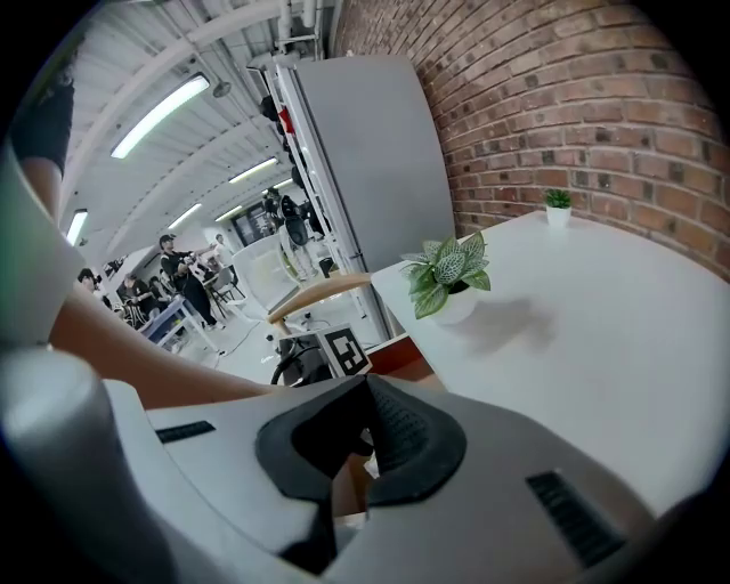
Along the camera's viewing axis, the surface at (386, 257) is 75 centimeters out.
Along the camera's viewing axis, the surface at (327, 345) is 17 centimeters out.
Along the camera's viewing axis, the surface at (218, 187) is 316 centimeters out.
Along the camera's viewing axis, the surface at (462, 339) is 15 centimeters out.
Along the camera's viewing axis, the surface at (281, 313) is 50 centimeters out.
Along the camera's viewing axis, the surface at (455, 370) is 13 centimeters out.
